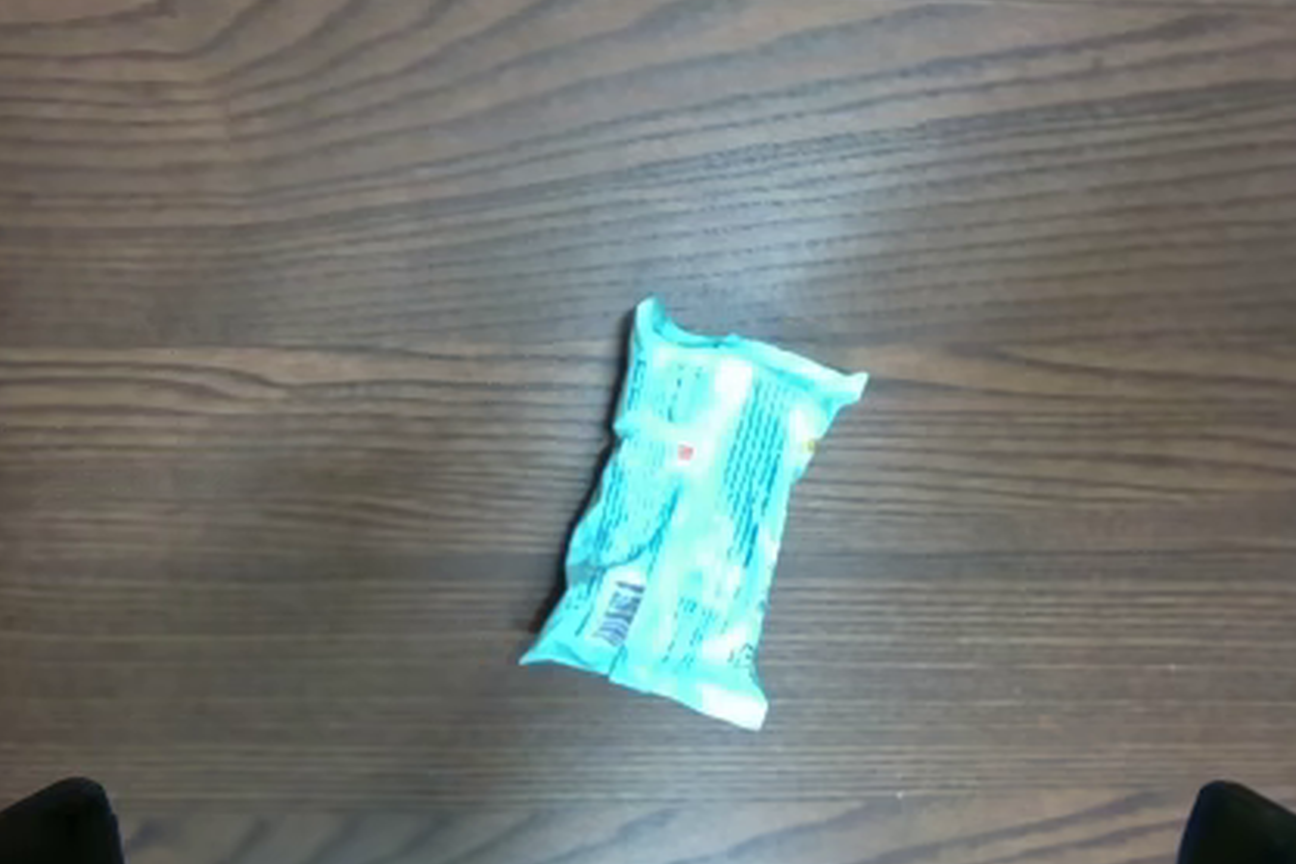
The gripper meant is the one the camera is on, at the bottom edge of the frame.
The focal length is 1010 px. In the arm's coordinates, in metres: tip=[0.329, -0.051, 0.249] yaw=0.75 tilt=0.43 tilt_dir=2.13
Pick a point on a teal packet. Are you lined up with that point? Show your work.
Teal packet: at (728, 411)
Going straight down, the gripper lands at: (563, 559)
Gap right in the picture ≈ 0.052 m
Gap up in the picture ≈ 0.050 m
Picture right, in the arm's axes = (cos(yaw), sin(yaw)) = (cos(0.75), sin(0.75)) = (0.732, 0.682)
Picture up, in the arm's axes = (-sin(yaw), cos(yaw)) = (-0.682, 0.732)
Move = gap right * picture right + gap up * picture up = 0.052 * (0.732, 0.682) + 0.050 * (-0.682, 0.732) = (0.004, 0.072) m
Goal = tip + move = (0.329, -0.051) + (0.004, 0.072) = (0.333, 0.021) m
Length of the move = sqrt(0.004^2 + 0.072^2) = 0.072 m
Lined up (within 0.02 m)? 0.072 >= 0.02, so no
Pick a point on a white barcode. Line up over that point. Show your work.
White barcode: at (623, 601)
Going straight down, the gripper lands at: (563, 559)
Gap right in the picture ≈ 0.019 m
Gap up in the picture ≈ -0.012 m
Picture right, in the arm's axes = (cos(yaw), sin(yaw)) = (cos(0.75), sin(0.75)) = (0.732, 0.682)
Picture up, in the arm's axes = (-sin(yaw), cos(yaw)) = (-0.682, 0.732)
Move = gap right * picture right + gap up * picture up = 0.019 * (0.732, 0.682) + (-0.012) * (-0.682, 0.732) = (0.022, 0.004) m
Goal = tip + move = (0.329, -0.051) + (0.022, 0.004) = (0.351, -0.047) m
Length of the move = sqrt(0.022^2 + 0.004^2) = 0.022 m
Already lined up (within 0.02 m)? 0.022 >= 0.02, so no
